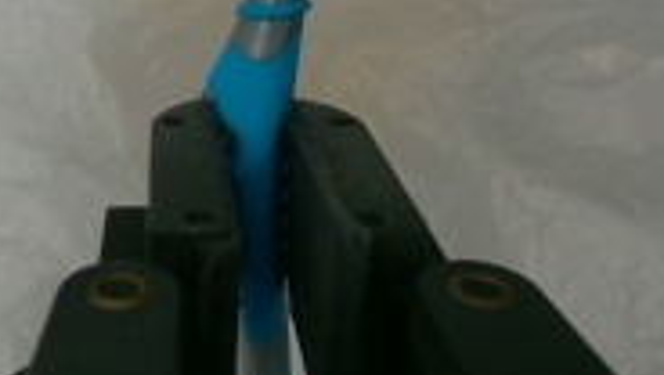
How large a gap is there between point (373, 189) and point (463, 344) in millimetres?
24

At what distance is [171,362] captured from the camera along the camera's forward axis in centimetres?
6.1

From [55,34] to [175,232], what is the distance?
0.453 ft

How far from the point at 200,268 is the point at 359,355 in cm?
1.7

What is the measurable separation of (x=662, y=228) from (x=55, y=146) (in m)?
0.141

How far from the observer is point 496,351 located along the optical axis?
64 mm

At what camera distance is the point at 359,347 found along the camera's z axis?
0.078 metres

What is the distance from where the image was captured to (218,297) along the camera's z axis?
0.076 metres

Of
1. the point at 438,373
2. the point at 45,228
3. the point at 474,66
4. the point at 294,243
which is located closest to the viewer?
the point at 438,373

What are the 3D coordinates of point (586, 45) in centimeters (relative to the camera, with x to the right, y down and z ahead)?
(6.2, -3.6, 20.7)

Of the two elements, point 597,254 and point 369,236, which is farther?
point 597,254

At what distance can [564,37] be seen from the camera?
8.17 inches

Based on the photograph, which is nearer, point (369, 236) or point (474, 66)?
point (369, 236)

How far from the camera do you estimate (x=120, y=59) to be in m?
0.192

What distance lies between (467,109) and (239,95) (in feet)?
0.365

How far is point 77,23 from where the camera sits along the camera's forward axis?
0.638ft

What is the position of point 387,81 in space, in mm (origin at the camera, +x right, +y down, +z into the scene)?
(13, -27, 199)

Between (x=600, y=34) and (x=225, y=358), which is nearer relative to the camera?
(x=225, y=358)

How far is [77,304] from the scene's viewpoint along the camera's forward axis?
66 millimetres

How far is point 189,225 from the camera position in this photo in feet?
0.251

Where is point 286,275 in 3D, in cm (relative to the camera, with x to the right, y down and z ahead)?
(-0.6, 1.1, 10.1)

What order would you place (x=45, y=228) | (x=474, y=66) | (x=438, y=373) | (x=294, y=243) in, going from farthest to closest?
(x=474, y=66) > (x=45, y=228) > (x=294, y=243) > (x=438, y=373)
